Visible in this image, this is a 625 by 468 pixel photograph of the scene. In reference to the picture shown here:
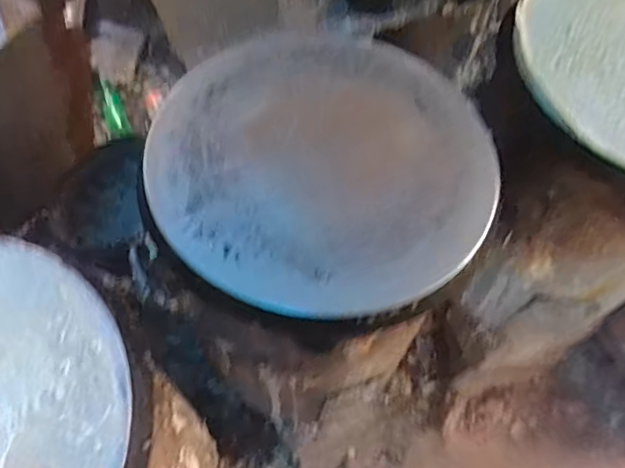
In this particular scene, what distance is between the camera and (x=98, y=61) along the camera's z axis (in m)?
1.84

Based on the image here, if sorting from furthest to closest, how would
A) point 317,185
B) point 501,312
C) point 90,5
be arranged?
point 90,5, point 501,312, point 317,185

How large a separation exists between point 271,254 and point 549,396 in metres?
0.82

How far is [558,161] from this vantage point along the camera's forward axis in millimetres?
692

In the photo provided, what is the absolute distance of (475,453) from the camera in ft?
4.13

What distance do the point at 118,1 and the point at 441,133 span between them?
1.43 m

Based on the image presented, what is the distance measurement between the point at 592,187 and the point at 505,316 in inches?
14.67

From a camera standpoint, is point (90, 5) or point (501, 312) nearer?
point (501, 312)

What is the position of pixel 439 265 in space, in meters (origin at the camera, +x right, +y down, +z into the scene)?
(0.180, 0.045, 0.809)

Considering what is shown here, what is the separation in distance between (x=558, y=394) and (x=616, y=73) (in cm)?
85.9

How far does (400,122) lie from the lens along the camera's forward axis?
2.393 feet

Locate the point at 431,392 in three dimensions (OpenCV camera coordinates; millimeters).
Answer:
(269, 358, 1283)

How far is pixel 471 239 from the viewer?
768 mm

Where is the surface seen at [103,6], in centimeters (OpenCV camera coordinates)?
(-65.9, -71.9, 175.7)

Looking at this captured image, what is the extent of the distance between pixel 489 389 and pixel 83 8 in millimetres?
1586

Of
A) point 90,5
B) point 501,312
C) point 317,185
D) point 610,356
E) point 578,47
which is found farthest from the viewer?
point 90,5

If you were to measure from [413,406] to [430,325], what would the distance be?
0.19 metres

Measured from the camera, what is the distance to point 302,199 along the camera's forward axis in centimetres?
80.9

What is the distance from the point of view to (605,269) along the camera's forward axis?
2.586 feet

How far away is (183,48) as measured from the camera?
1.73m

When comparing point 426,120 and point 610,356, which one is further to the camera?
point 610,356

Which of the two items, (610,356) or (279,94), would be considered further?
(610,356)

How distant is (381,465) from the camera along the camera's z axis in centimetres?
125.7
